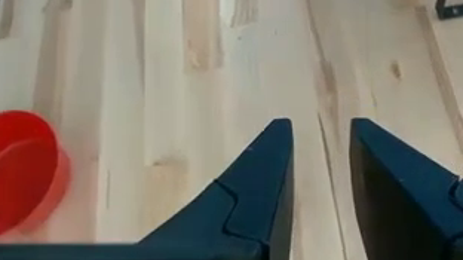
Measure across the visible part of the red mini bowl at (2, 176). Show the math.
Physical size ≈ 11.2 cm
Edge pixels: (0, 113), (0, 234)
Size in the image = 234 − 113 = 121 px
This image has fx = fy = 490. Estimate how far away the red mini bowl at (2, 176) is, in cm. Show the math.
Distance from the camera = focal length × physical size ÷ size in the image = 490 × 11.2 ÷ 121 = 45.4 cm
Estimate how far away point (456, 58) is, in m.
0.482
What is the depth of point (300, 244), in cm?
41.7
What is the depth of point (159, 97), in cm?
50.1
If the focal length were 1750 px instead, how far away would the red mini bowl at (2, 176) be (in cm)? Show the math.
Distance from the camera = focal length × physical size ÷ size in the image = 1750 × 11.2 ÷ 121 = 162.0 cm
